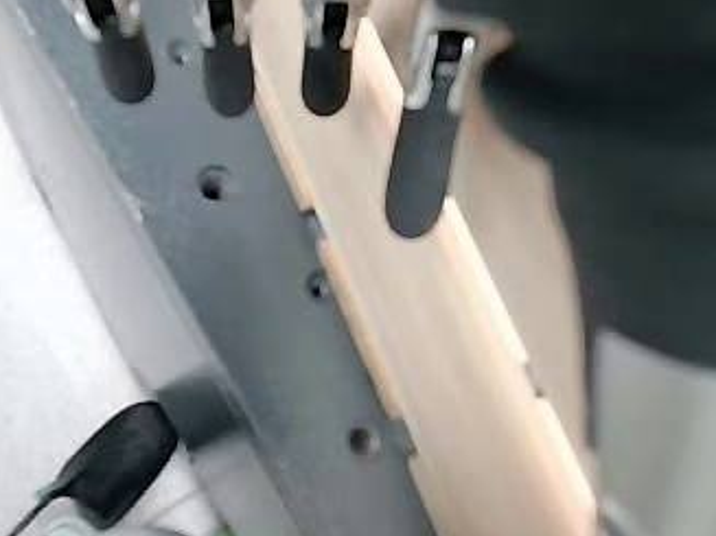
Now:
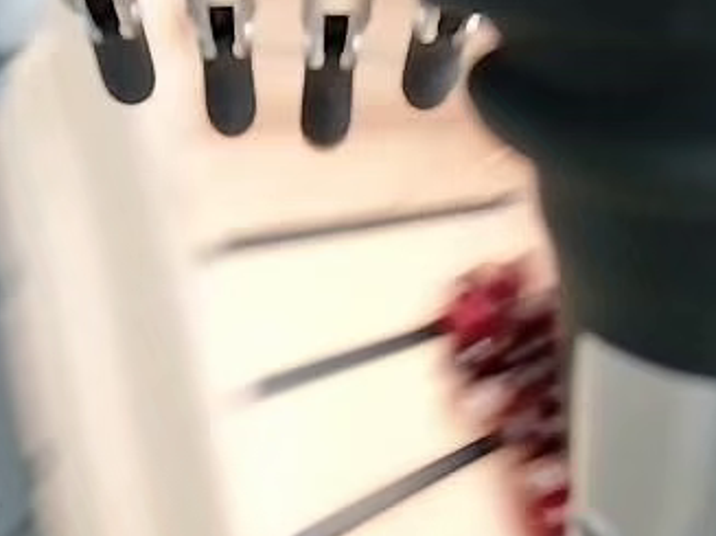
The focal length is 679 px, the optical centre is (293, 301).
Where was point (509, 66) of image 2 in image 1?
on the gripper
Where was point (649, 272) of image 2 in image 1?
on the gripper
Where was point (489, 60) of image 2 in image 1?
on the gripper
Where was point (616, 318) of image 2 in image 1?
on the gripper
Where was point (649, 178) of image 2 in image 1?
on the gripper
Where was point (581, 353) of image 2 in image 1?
on the gripper
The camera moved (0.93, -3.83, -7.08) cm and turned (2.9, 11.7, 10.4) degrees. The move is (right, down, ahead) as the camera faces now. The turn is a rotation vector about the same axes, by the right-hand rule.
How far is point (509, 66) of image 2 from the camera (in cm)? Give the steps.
In image 1: it moves with the camera, so can't triangulate
Depth ≈ 6.0 cm
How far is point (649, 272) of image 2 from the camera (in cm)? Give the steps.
In image 1: it moves with the camera, so can't triangulate
Depth ≈ 6.1 cm
